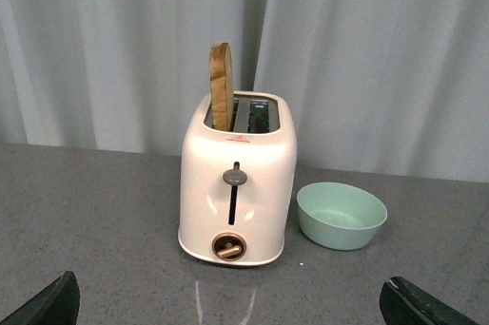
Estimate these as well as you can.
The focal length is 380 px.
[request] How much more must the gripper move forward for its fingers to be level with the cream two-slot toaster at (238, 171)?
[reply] About 0.260 m
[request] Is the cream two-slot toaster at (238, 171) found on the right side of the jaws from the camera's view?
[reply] Yes
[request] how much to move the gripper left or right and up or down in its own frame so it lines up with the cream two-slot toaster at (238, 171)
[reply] Right 0.036 m, down 0.085 m
